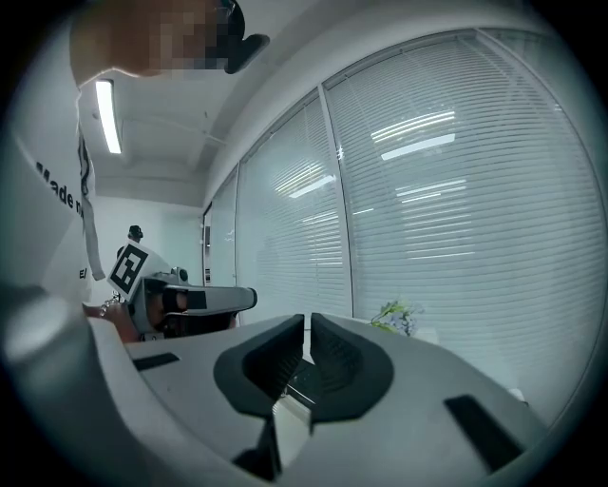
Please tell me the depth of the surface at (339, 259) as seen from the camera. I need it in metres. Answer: 0.565 metres from the camera.
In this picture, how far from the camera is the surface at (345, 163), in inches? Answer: 22.1 inches from the camera.
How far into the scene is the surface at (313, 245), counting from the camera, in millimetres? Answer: Looks like 658 millimetres.
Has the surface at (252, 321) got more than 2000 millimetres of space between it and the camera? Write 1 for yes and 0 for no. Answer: 0
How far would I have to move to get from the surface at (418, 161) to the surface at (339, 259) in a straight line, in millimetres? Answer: They're about 460 millimetres apart.
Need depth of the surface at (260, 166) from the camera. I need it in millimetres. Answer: I'd say 1046 millimetres.
